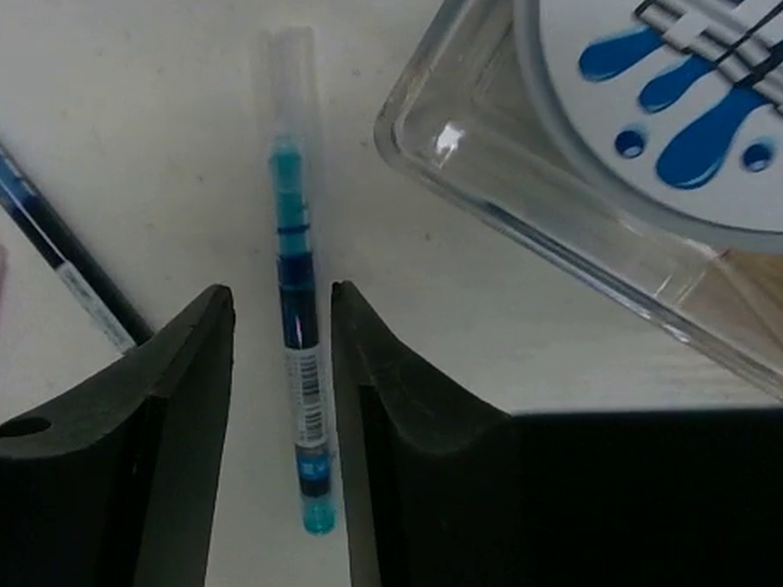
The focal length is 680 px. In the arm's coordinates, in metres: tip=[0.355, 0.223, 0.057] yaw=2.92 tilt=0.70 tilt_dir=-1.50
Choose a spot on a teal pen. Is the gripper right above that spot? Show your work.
Teal pen: at (290, 188)
Where the gripper would land: (310, 261)
Offset right in the picture ≈ -0.005 m
Offset up in the picture ≈ 0.019 m
Picture right, in the arm's axes = (cos(yaw), sin(yaw)) = (cos(2.92), sin(2.92)) = (-0.976, 0.220)
Picture up, in the arm's axes = (-sin(yaw), cos(yaw)) = (-0.220, -0.976)
Move = offset right × picture right + offset up × picture up = -0.005 × (-0.976, 0.220) + 0.019 × (-0.220, -0.976) = (0.001, -0.020) m
Target = tip + move = (0.355, 0.223) + (0.001, -0.020) = (0.356, 0.203) m
Length of the move = √(0.001² + (-0.020)²) = 0.02002 m
Lined up (within 0.02 m)? 0.02002 ≥ 0.02, so no
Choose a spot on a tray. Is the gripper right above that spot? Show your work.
Tray: at (473, 162)
Where the gripper would land: (310, 261)
Offset right in the picture ≈ 0.040 m
Offset up in the picture ≈ 0.026 m
Picture right, in the arm's axes = (cos(yaw), sin(yaw)) = (cos(2.92), sin(2.92)) = (-0.976, 0.220)
Picture up, in the arm's axes = (-sin(yaw), cos(yaw)) = (-0.220, -0.976)
Move = offset right × picture right + offset up × picture up = 0.040 × (-0.976, 0.220) + 0.026 × (-0.220, -0.976) = (-0.045, -0.017) m
Target = tip + move = (0.355, 0.223) + (-0.045, -0.017) = (0.310, 0.206) m
Length of the move = √((-0.045)² + (-0.017)²) = 0.048 m
Lined up (within 0.02 m)? 0.048 ≥ 0.02, so no
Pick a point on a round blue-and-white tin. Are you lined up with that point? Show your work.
Round blue-and-white tin: at (712, 17)
Where the gripper would land: (310, 261)
Offset right in the picture ≈ 0.068 m
Offset up in the picture ≈ 0.055 m
Picture right, in the arm's axes = (cos(yaw), sin(yaw)) = (cos(2.92), sin(2.92)) = (-0.976, 0.220)
Picture up, in the arm's axes = (-sin(yaw), cos(yaw)) = (-0.220, -0.976)
Move = offset right × picture right + offset up × picture up = 0.068 × (-0.976, 0.220) + 0.055 × (-0.220, -0.976) = (-0.078, -0.039) m
Target = tip + move = (0.355, 0.223) + (-0.078, -0.039) = (0.277, 0.184) m
Length of the move = √((-0.078)² + (-0.039)²) = 0.087 m
Lined up (within 0.02 m)? 0.087 ≥ 0.02, so no
